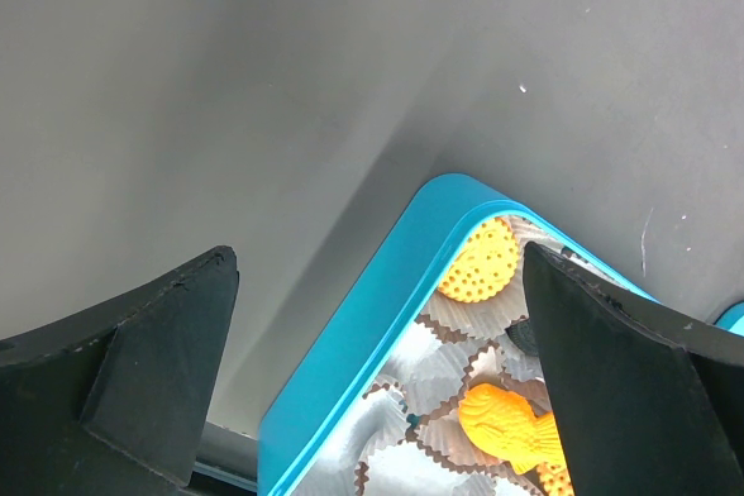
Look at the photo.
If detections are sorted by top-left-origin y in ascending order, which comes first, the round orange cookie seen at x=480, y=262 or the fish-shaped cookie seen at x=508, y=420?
the round orange cookie
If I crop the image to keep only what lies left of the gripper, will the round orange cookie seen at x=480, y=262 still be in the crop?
no
